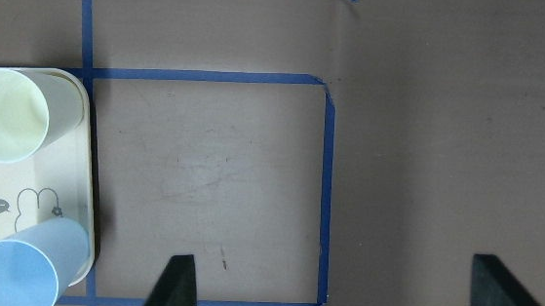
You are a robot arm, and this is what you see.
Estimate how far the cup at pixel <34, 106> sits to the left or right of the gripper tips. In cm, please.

left by 28 centimeters

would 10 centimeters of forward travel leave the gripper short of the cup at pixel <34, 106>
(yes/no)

yes

